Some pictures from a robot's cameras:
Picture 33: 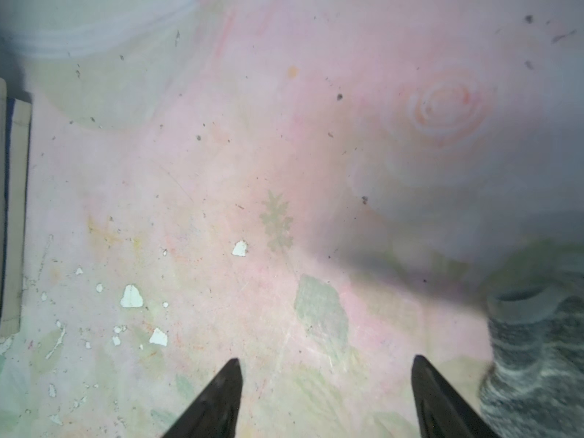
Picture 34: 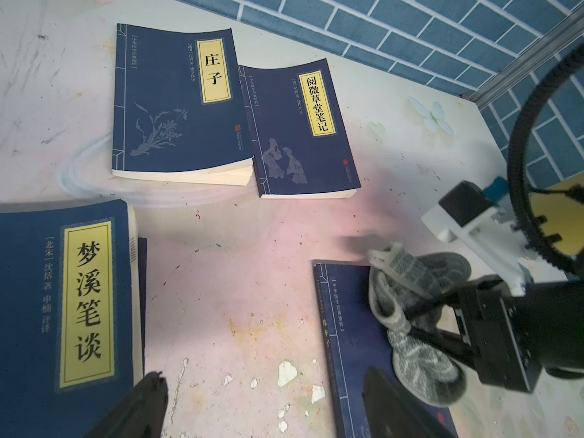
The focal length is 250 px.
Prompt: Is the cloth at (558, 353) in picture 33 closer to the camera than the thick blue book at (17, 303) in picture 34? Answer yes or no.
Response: yes

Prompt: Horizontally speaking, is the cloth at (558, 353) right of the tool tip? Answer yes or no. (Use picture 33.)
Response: yes

